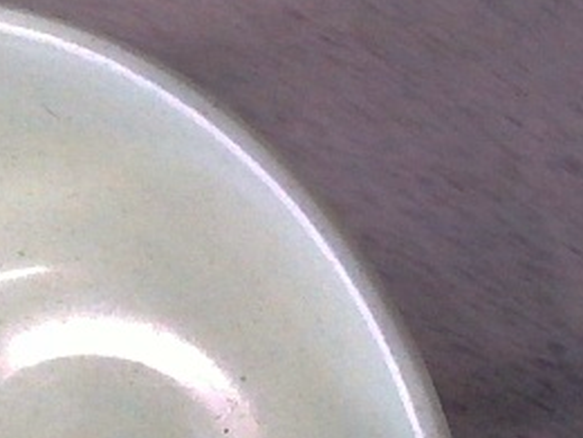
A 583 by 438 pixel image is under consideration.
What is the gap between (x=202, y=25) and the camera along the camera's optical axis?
1.040 feet

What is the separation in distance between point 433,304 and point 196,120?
6.66 inches

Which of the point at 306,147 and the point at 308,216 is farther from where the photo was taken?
the point at 306,147

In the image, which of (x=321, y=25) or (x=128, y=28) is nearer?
(x=321, y=25)

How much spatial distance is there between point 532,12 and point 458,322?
0.097 meters

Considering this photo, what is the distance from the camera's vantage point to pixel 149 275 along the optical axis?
5.51 inches

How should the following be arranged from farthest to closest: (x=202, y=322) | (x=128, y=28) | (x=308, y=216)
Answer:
(x=128, y=28) → (x=202, y=322) → (x=308, y=216)

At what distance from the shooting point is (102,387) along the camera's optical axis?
147mm

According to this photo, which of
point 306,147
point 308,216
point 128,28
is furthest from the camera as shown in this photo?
point 128,28

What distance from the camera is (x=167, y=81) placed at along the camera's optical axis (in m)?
0.088

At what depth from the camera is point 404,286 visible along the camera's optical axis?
254 millimetres

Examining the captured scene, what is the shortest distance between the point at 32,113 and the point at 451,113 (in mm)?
169

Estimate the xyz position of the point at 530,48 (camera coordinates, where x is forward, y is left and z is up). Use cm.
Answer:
(26.4, -7.1, 5.0)

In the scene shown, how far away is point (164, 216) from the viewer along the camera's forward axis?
0.429 ft

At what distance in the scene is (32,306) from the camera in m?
0.149

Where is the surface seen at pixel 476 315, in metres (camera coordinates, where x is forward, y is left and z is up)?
(0.242, -0.051, -0.027)

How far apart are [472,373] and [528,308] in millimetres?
23

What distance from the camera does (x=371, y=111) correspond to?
27.8cm

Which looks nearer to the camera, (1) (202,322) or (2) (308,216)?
(2) (308,216)

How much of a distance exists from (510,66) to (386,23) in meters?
0.044

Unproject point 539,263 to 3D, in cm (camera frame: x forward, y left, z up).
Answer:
(24.0, -6.8, -1.2)

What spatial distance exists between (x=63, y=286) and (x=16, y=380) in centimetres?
1.9

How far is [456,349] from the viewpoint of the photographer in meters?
0.241
